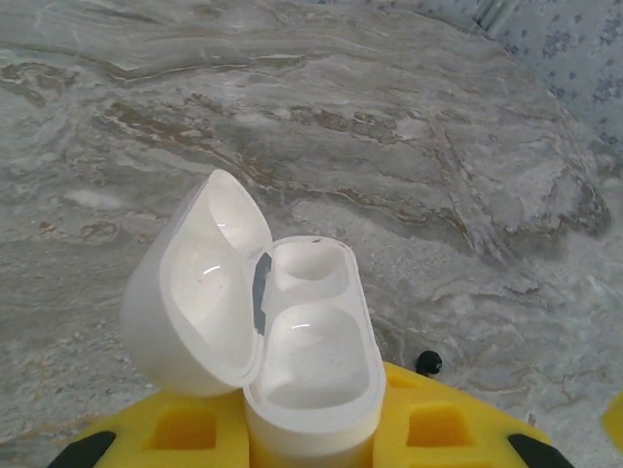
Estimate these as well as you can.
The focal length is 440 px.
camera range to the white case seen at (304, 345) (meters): 0.069
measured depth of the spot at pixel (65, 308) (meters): 0.230
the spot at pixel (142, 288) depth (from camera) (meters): 0.060
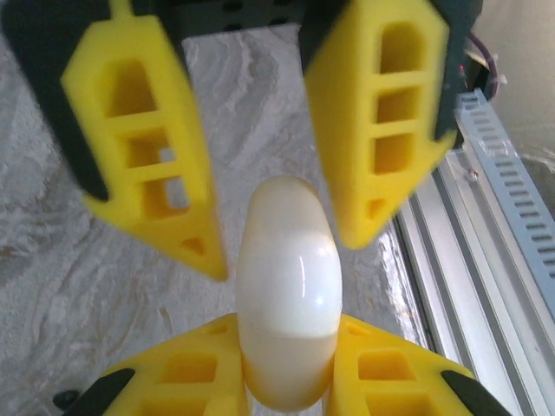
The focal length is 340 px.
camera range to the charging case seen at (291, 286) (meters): 0.061
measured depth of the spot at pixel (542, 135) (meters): 0.335
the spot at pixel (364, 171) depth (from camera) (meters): 0.067
